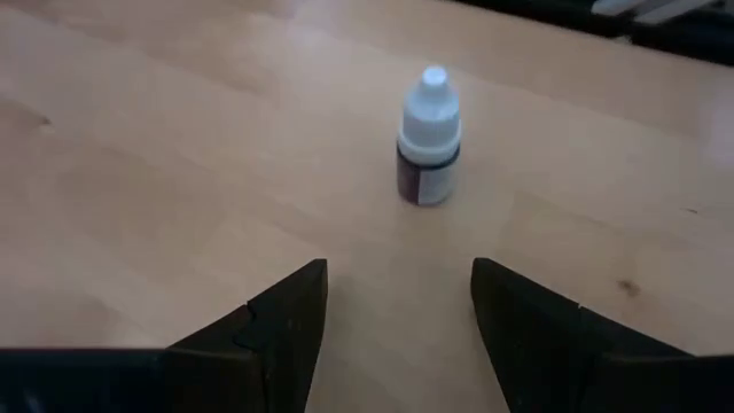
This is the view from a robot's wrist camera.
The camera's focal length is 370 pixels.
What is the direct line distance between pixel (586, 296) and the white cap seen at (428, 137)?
approximately 2.7 inches
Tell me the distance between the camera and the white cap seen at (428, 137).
approximately 3.9 inches
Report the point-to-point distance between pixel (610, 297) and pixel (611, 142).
approximately 2.4 inches
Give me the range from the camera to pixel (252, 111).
approximately 6.1 inches
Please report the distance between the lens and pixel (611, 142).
approximately 5.4 inches
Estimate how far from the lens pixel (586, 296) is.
approximately 4.3 inches
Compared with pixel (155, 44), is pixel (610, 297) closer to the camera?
yes
